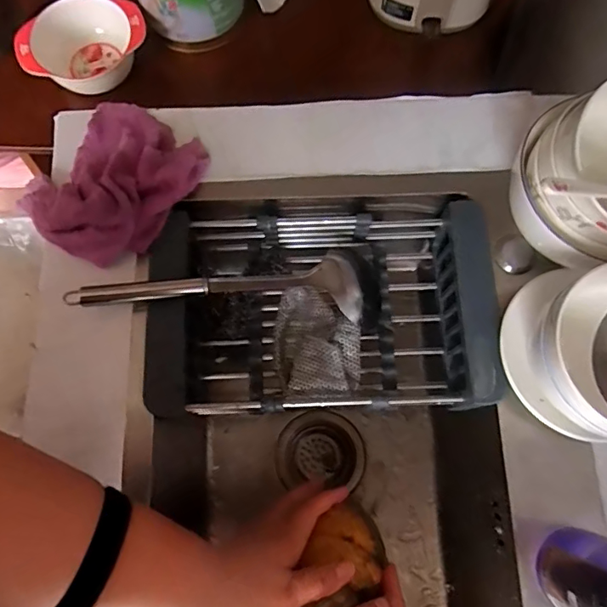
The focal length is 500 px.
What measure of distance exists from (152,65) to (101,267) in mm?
315

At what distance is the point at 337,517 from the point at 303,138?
378 millimetres

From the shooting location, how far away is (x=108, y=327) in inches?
18.11

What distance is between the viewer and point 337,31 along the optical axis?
0.650 m

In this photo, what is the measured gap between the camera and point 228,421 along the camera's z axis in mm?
645

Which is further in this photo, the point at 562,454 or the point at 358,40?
the point at 358,40

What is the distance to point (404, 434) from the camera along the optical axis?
638 millimetres

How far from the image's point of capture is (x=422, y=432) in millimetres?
641

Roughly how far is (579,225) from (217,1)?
462 millimetres

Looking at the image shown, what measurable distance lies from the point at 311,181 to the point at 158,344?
22.0 cm

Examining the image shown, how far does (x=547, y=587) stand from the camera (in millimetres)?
389

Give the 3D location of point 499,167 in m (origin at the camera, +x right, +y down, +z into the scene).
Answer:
(0.202, -0.140, 0.515)

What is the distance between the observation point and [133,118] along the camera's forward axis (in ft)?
1.717

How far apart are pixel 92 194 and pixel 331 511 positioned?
359mm

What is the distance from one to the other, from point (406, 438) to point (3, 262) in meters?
0.555

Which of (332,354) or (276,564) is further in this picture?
(332,354)

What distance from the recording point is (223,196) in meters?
0.503

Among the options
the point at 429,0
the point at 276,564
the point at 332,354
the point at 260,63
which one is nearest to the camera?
the point at 276,564

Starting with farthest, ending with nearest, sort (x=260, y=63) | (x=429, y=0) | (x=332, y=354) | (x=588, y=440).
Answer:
(x=260, y=63) → (x=429, y=0) → (x=332, y=354) → (x=588, y=440)

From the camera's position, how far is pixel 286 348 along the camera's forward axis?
53.9 centimetres

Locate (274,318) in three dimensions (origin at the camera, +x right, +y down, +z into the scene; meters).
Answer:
(-0.032, 0.016, 0.547)

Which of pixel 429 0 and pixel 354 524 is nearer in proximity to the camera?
pixel 354 524

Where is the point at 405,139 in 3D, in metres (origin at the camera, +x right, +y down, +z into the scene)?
(0.109, -0.173, 0.530)
